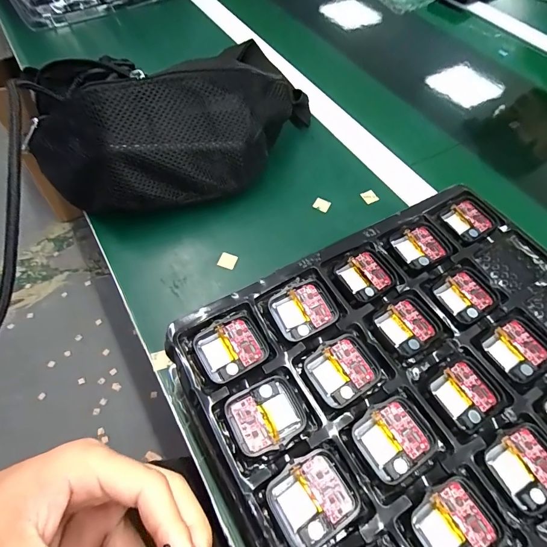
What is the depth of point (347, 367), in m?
0.23
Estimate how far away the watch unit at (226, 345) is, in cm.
23.4
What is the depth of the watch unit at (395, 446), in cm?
21.2
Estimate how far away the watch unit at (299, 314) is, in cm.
25.2
